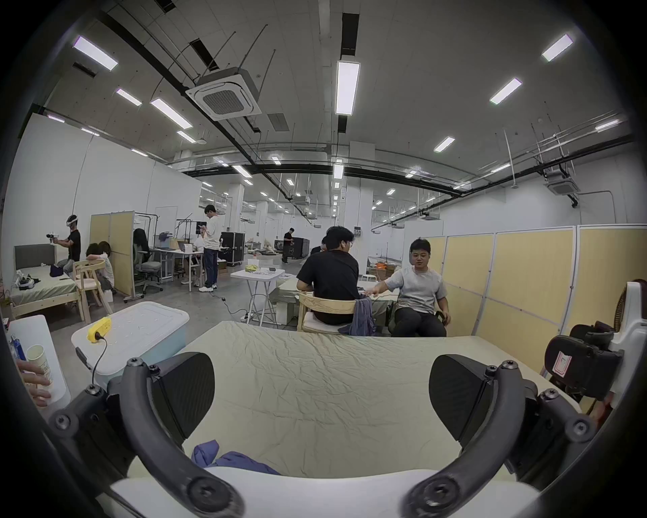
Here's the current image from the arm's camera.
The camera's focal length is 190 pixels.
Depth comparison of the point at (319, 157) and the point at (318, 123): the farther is the point at (319, 157).
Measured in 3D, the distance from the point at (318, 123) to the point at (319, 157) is 1.2m.
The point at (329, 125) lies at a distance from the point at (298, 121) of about 1.1m.
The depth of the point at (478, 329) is 1.5m.
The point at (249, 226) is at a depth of 7.7m.
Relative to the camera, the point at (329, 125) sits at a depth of 5.4m.
